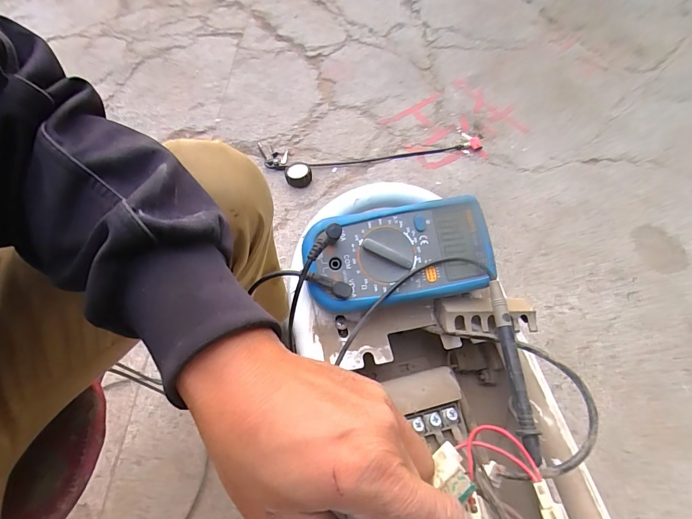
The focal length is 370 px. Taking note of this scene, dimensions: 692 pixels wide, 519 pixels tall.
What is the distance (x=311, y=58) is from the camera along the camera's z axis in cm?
135.9

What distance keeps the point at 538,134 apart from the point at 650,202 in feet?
1.126

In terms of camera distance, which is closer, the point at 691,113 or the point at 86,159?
the point at 86,159

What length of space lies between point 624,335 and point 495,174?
0.501 meters

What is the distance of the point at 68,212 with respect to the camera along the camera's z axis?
214mm

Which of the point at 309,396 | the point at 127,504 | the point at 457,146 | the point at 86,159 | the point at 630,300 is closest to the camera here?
the point at 309,396

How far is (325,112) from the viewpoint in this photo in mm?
1164

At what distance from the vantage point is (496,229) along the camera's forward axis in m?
0.919

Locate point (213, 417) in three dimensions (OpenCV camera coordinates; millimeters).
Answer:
(-61, 73, 169)

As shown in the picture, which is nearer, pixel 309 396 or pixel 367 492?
pixel 367 492

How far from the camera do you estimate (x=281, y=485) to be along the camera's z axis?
0.505ft

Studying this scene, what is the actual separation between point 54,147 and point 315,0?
5.737 feet

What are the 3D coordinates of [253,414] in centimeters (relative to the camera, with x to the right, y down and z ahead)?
(-4.2, 7.0, 16.7)

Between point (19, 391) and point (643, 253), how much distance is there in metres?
1.146

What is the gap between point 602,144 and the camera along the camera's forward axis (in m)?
1.049

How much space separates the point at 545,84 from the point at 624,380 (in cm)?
97.3

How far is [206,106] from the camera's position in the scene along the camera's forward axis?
4.007 feet

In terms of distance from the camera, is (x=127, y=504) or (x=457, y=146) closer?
(x=127, y=504)

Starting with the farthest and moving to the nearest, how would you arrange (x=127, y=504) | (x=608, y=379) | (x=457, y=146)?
(x=457, y=146) > (x=608, y=379) > (x=127, y=504)

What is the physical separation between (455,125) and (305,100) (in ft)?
1.597

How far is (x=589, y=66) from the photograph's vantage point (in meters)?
1.278

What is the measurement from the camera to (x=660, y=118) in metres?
1.113

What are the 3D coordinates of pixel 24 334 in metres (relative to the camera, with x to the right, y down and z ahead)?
(-0.291, 0.068, 0.333)
